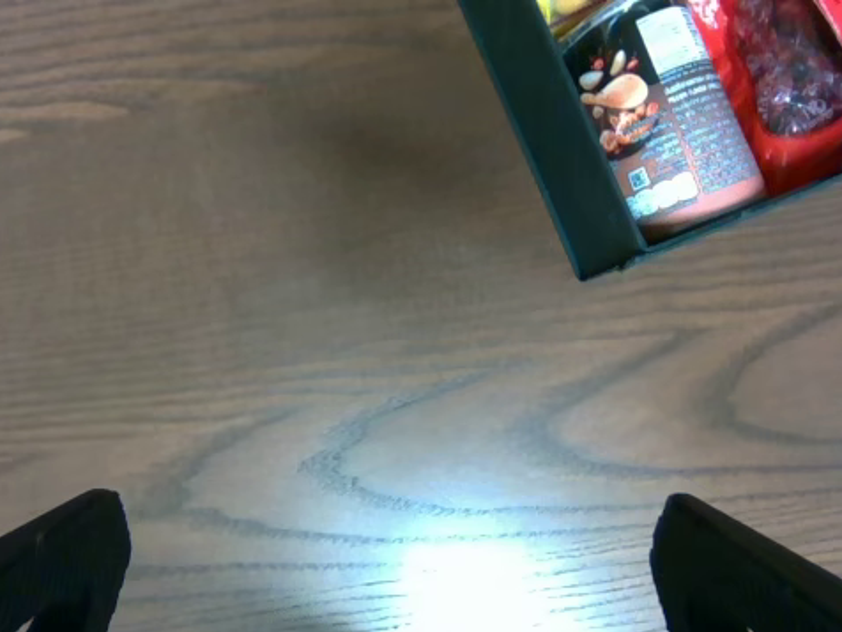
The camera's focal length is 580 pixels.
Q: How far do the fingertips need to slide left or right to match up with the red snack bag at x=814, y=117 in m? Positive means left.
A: -0.191
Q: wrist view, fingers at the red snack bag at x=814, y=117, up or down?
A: up
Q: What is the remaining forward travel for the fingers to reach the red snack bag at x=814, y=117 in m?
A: 0.196
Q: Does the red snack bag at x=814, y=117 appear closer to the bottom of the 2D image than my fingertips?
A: no
